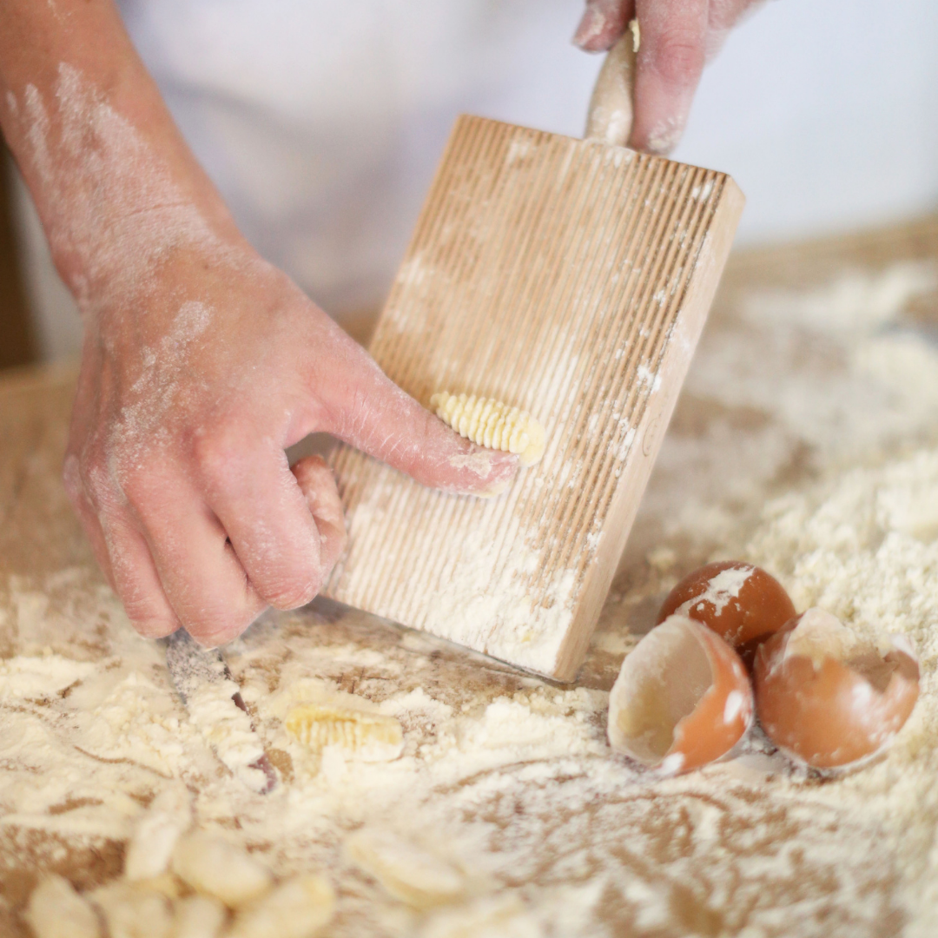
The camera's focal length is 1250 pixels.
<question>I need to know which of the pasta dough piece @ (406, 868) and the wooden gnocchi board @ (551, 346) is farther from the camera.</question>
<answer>the wooden gnocchi board</answer>
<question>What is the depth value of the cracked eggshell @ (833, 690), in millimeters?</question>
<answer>302 millimeters</answer>
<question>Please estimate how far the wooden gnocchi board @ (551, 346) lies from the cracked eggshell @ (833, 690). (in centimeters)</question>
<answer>11.7 centimeters</answer>
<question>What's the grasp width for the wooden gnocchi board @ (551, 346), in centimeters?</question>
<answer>8.4 centimeters</answer>
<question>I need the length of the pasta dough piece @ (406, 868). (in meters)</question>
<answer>0.031 meters</answer>
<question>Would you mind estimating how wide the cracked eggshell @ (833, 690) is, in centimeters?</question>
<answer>4.0 centimeters</answer>
